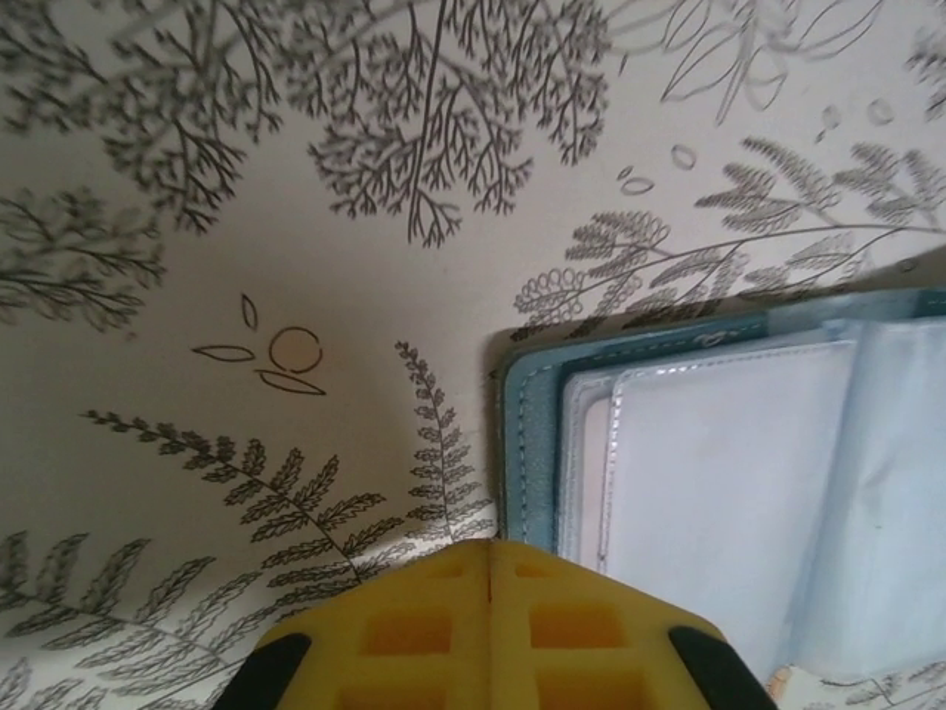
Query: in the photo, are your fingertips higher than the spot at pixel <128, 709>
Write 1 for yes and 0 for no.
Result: 1
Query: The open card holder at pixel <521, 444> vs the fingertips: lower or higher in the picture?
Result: higher
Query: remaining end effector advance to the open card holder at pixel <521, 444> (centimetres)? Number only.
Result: 1.5
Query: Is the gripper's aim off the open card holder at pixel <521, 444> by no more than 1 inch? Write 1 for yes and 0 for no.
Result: 1
